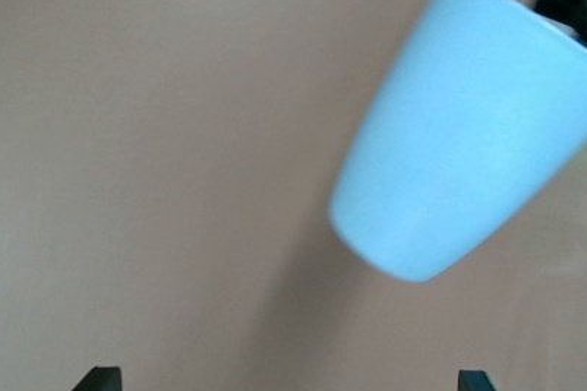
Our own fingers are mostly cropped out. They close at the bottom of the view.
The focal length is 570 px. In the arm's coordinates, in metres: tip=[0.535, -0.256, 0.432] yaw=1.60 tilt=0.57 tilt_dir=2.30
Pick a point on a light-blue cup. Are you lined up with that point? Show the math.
Light-blue cup: pixel (491, 97)
Where the gripper would land: (123, 341)
Gap right in the image ~ 0.131 m
Gap up in the image ~ 0.126 m
Image right, in the arm's axes = (cos(yaw), sin(yaw)) = (cos(1.60), sin(1.60)) = (-0.029, 1.000)
Image up, in the arm's axes = (-sin(yaw), cos(yaw)) = (-1.000, -0.029)
Move = gap right * image right + gap up * image up = 0.131 * (-0.029, 1.000) + 0.126 * (-1.000, -0.029) = (-0.130, 0.127) m
New position = tip + move = (0.535, -0.256) + (-0.130, 0.127) = (0.405, -0.129) m
Length of the move = sqrt((-0.130)**2 + 0.127**2) = 0.182 m
Lined up (within 0.02 m)? 0.182 >= 0.02, so no
